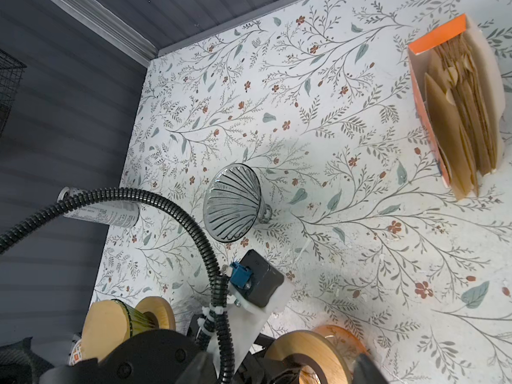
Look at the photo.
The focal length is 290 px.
Would shoving the coffee filters @ (x=460, y=119) leftward bring it closer to the middle of the picture?
yes
If the dripper @ (x=232, y=201) were perfectly sharp in this shot, would any blur on the coffee filters @ (x=460, y=119) come from it being in front of the focus or behind the focus?
in front of the focus
Which one, the dripper @ (x=232, y=201) or the coffee filters @ (x=460, y=119), is not the rightmost of the two?
the dripper
From the camera's perspective, if the gripper moves sideways to knock the dripper @ (x=232, y=201) aside, is the gripper side farthest from the dripper @ (x=232, y=201) its left or right?
right
If a lamp at the camera lit two equally pale objects, which would get more light, the dripper @ (x=232, y=201) or the coffee filters @ (x=460, y=119)?
the coffee filters
